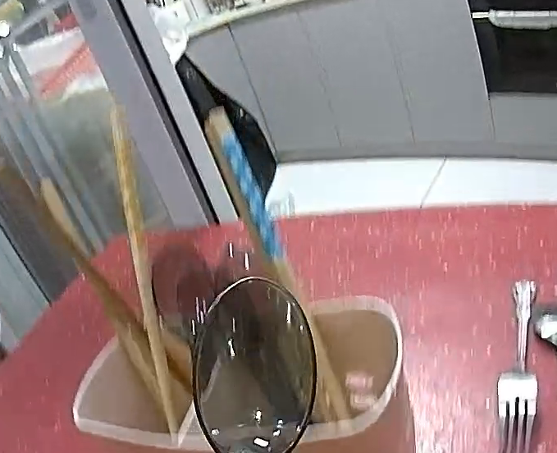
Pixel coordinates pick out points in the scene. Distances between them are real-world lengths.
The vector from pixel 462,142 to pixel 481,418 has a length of 70.7 inches.
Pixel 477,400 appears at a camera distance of 12.1 inches.
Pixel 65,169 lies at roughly 34.0 inches from the camera.
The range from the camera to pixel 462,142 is 75.5 inches.
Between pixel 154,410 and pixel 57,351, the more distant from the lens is pixel 57,351.
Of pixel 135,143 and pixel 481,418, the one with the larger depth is pixel 135,143.
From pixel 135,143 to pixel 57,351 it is 12.2 inches.
